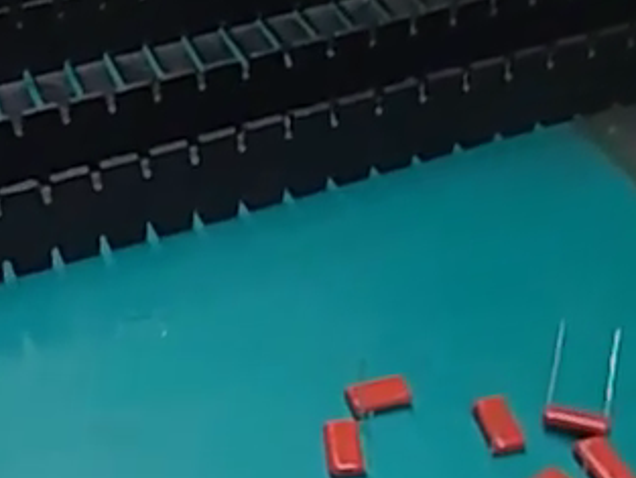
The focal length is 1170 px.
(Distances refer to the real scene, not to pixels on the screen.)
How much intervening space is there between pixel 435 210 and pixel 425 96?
0.037 metres

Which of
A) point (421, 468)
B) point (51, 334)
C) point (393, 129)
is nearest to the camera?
point (421, 468)

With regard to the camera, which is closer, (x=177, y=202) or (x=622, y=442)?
(x=622, y=442)

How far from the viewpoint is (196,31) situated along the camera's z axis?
1.463 ft

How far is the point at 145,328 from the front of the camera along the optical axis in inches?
13.55

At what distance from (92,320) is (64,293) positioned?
0.014 metres

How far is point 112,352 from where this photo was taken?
1.109 ft

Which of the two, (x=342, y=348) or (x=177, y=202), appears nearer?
(x=342, y=348)

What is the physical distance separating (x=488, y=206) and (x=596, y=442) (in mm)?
102

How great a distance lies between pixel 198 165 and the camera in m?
0.358

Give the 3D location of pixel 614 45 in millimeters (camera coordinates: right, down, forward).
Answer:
(98, -65, 405)

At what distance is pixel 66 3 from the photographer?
40.6cm

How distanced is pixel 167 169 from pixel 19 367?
0.075 meters

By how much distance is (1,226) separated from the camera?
34.0 cm

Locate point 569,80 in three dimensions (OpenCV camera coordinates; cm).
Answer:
(8.4, -5.4, 40.6)

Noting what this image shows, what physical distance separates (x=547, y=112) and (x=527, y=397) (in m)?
0.127

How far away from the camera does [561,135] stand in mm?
413

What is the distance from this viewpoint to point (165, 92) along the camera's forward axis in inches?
14.97

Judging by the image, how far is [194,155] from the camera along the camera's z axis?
0.355 m

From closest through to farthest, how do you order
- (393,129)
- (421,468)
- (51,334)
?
(421,468) < (51,334) < (393,129)

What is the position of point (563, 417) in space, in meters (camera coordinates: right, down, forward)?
(0.064, 0.047, 0.314)

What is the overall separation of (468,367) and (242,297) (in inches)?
2.77

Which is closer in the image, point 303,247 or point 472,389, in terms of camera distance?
point 472,389
